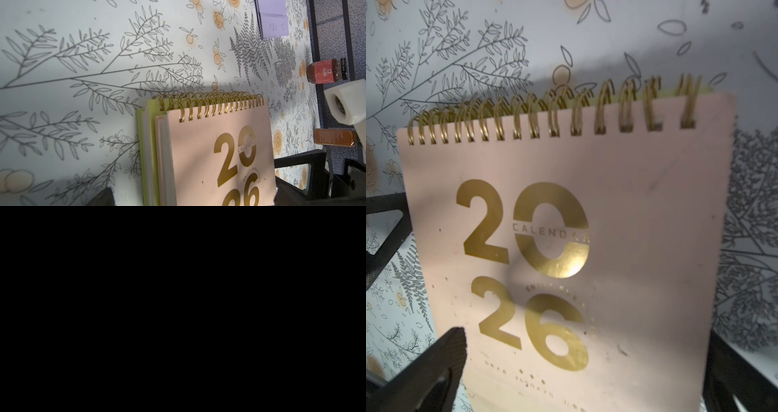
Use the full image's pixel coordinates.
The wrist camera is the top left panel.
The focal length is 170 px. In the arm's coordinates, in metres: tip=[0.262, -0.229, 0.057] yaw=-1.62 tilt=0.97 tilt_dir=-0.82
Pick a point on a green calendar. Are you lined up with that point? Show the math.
Green calendar: pixel (142, 158)
Spot straight below the gripper: (183, 189)
Error right in the picture: about -0.013 m
Error up in the picture: about 0.015 m
Picture right, in the arm's axes = (cos(yaw), sin(yaw)) = (cos(-1.62), sin(-1.62)) = (-0.049, -0.999)
Picture up, in the arm's axes = (-sin(yaw), cos(yaw)) = (0.999, -0.049)
Move = error right * picture right + error up * picture up = -0.013 * (-0.049, -0.999) + 0.015 * (0.999, -0.049) = (0.016, 0.012) m
Goal = tip + move = (0.262, -0.229) + (0.016, 0.012) = (0.278, -0.217) m
Distance to move = sqrt(0.016^2 + 0.012^2) = 0.02000 m
Lined up (within 0.02 m)? 0.02000 >= 0.02, so no
